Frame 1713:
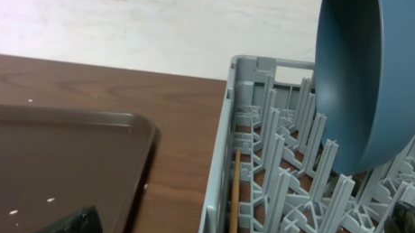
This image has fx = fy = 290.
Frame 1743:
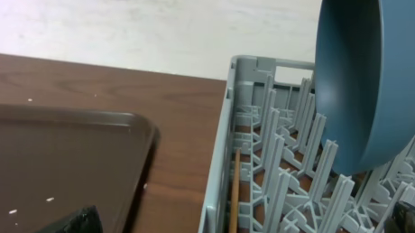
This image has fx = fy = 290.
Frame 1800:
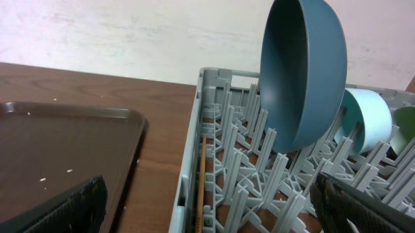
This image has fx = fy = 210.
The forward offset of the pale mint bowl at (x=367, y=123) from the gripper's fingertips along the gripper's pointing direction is 21.0 cm.
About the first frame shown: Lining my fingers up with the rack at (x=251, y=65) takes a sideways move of 1.7 cm right.
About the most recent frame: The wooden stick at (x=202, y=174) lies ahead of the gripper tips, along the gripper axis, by 16.4 cm.
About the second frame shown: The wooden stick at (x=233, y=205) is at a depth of 29.7 cm.
